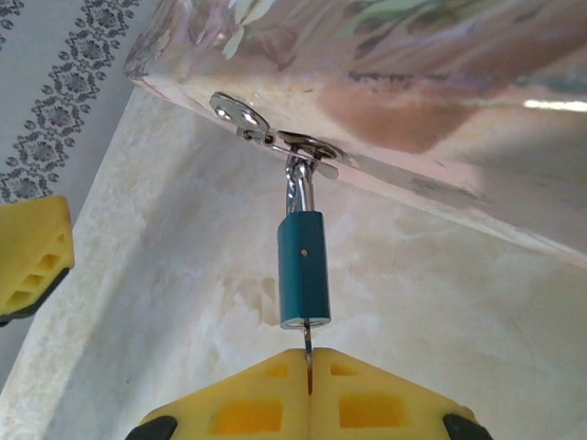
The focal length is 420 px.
Guess how far the spot at pixel column 244, row 396 is from the lens.
Estimated at 0.071 metres.
Guess how far the spot at pixel column 416, row 272 is from the lens.
Estimated at 0.135 metres.
Guess how far the spot at pixel column 200, row 74 is from the lens.
Estimated at 0.100 metres.
Guess how far the spot at pixel column 191, row 96 is from the lens.
Estimated at 0.116 metres.
Guess how far the spot at pixel column 469, row 248 is from the lens.
Estimated at 0.124 metres.
Guess how far the spot at pixel column 341, row 327 is from the lens.
Estimated at 0.151 metres.
